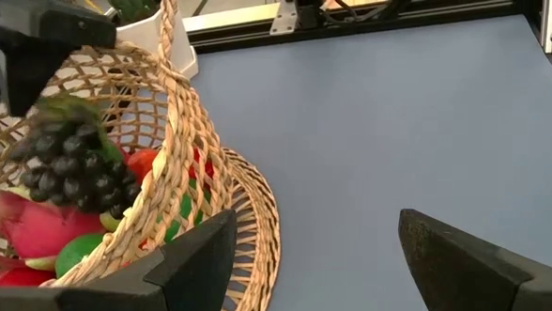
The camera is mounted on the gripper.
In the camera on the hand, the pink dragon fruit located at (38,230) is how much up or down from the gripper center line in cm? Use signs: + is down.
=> +10.1
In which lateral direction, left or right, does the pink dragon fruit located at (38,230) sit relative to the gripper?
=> left
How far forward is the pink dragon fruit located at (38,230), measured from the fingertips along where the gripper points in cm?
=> 16.2
